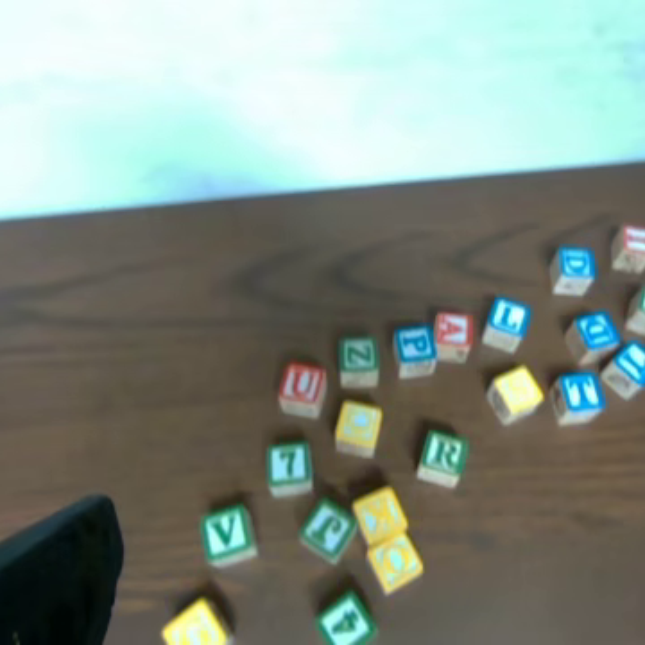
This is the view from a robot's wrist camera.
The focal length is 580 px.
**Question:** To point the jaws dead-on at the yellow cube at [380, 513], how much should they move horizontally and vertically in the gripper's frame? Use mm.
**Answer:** Left 12 millimetres and down 225 millimetres

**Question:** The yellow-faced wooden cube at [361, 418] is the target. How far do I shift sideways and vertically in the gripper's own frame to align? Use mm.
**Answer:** Left 28 millimetres and down 184 millimetres

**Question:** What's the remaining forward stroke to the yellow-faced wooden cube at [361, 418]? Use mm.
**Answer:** Approx. 290 millimetres

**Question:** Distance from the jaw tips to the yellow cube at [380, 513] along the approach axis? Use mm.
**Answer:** Approx. 235 millimetres

